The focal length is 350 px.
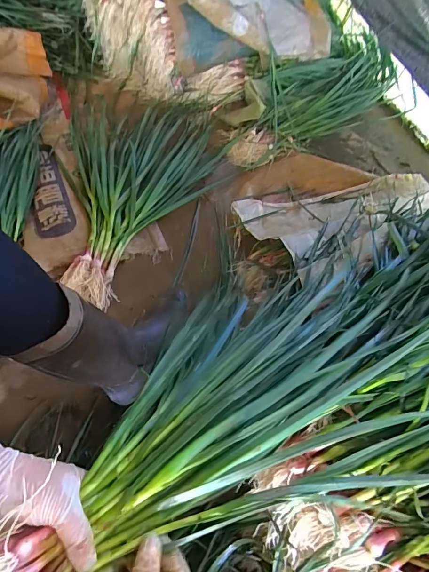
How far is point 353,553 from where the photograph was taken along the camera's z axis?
1.123ft

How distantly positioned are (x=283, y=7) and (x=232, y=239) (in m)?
0.625

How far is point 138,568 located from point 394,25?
44.71 inches

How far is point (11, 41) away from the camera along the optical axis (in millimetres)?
978

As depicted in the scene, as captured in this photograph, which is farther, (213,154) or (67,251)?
(213,154)

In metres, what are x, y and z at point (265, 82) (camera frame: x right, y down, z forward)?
(0.137, -0.550, 0.958)

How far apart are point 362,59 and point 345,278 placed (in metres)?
0.790

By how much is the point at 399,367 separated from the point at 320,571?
229mm

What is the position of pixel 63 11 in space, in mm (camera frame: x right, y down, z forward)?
(-506, -917, 1186)

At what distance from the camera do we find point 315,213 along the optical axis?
853mm

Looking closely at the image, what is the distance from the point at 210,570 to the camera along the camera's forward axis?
0.453m

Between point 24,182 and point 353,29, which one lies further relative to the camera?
point 353,29

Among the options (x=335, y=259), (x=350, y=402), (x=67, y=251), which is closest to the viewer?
(x=350, y=402)

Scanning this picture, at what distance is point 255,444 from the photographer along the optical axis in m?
0.342

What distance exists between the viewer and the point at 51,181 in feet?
2.810

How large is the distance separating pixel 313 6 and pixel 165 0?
0.395m

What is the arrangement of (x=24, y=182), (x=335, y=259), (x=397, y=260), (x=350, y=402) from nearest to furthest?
(x=350, y=402) → (x=397, y=260) → (x=335, y=259) → (x=24, y=182)

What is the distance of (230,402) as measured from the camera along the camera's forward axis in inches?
13.70

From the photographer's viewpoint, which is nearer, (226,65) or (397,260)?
(397,260)

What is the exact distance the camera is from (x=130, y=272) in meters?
0.763

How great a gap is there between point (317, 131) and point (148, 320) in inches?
28.08

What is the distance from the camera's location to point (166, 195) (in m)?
0.835

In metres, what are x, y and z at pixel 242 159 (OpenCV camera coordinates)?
(0.075, -0.335, 0.937)
